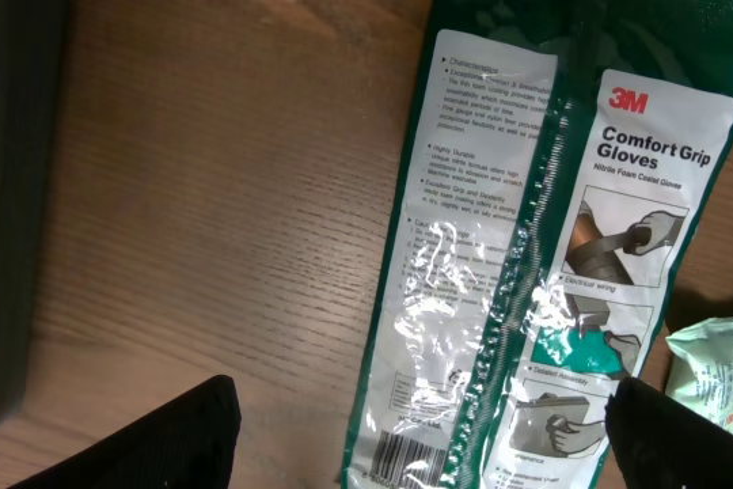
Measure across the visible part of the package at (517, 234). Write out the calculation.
Actual size ~ 12.9 cm
Endpoints: (392, 210), (676, 266)
Apparent size = sqrt((676 - 392)**2 + (266 - 210)**2) = 289 px
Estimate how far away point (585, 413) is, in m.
0.213
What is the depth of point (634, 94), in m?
0.177
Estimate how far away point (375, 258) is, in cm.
21.5
